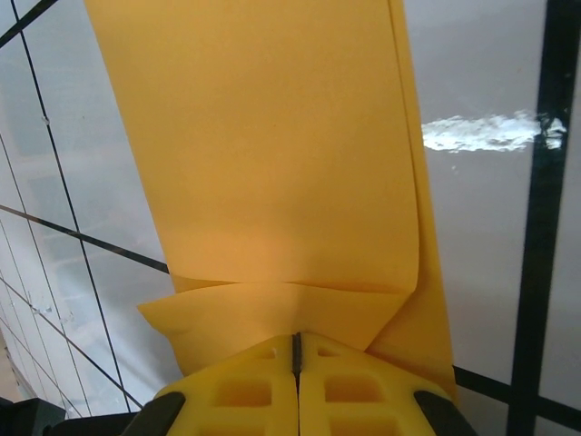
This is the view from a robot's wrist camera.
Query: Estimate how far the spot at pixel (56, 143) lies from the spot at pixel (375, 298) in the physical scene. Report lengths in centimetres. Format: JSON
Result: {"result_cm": 17.1}
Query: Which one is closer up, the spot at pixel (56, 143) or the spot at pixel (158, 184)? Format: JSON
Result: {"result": "spot at pixel (158, 184)"}
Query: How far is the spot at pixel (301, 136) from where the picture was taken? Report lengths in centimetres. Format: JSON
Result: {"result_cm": 7.5}
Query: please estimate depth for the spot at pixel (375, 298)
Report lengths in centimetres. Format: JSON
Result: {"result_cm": 7.4}
